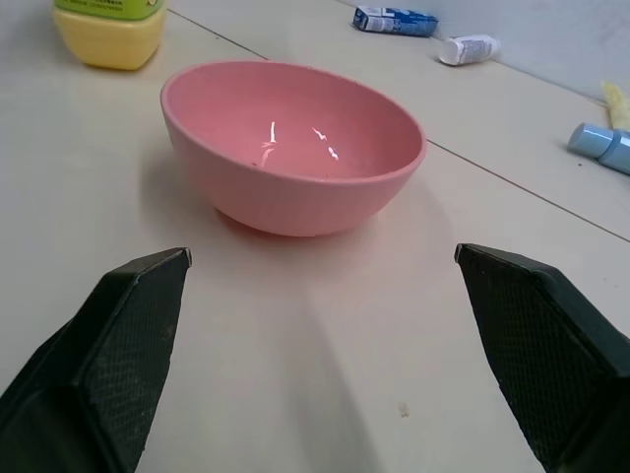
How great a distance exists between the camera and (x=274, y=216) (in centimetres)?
16.7

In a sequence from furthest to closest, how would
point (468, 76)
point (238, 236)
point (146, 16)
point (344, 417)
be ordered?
1. point (468, 76)
2. point (146, 16)
3. point (238, 236)
4. point (344, 417)

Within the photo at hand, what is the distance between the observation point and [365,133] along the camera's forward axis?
247 millimetres

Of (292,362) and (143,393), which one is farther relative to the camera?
(292,362)

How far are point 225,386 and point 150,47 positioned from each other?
0.933 feet

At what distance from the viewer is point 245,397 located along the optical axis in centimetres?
14.2

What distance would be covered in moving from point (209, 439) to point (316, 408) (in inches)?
1.53

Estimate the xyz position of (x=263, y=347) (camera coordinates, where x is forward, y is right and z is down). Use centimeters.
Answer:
(16.0, -1.9, 4.6)

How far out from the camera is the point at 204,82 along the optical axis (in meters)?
0.21

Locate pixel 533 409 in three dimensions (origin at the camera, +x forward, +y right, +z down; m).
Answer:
(0.070, 0.041, 0.032)

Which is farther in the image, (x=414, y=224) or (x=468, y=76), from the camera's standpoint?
(x=468, y=76)

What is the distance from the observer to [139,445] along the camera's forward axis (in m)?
0.07

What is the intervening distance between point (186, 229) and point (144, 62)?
0.20 metres

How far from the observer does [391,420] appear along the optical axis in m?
0.14

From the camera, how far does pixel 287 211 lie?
0.16 m

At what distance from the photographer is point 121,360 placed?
0.210 feet

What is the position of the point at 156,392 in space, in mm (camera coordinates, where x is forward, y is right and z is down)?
(76, -30, 31)

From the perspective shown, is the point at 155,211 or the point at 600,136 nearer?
the point at 155,211

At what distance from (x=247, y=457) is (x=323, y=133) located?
0.638 feet

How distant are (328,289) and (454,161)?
7.69 inches

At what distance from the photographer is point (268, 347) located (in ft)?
0.53

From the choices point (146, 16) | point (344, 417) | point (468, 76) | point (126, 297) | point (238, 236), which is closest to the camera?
point (126, 297)

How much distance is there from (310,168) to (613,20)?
0.56 metres
